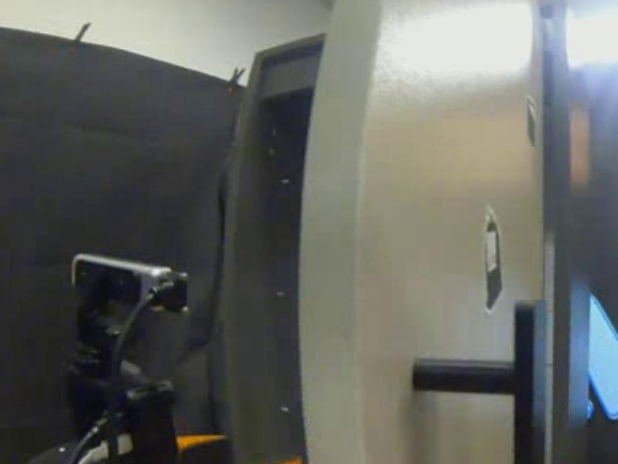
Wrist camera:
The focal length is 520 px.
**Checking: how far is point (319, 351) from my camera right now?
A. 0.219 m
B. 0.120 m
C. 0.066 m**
B

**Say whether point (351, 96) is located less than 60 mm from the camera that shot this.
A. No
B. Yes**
A

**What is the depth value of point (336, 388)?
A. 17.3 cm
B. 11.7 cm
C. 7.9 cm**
B

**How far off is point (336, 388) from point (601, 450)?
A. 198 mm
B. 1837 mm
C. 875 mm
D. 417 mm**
C

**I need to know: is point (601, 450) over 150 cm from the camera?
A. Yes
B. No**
B

